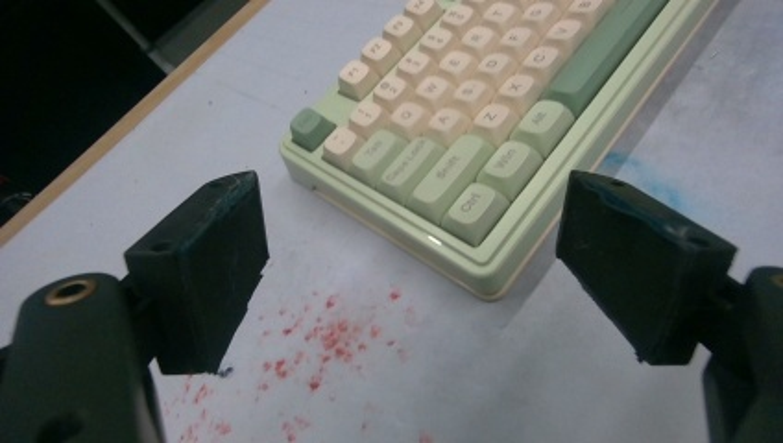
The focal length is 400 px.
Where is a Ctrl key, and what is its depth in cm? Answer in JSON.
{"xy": [311, 126], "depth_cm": 20.3}
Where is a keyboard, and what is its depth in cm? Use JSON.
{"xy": [482, 100], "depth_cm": 18.0}
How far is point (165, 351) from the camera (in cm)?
7.4
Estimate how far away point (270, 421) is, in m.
0.17
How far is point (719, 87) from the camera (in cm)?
17.0
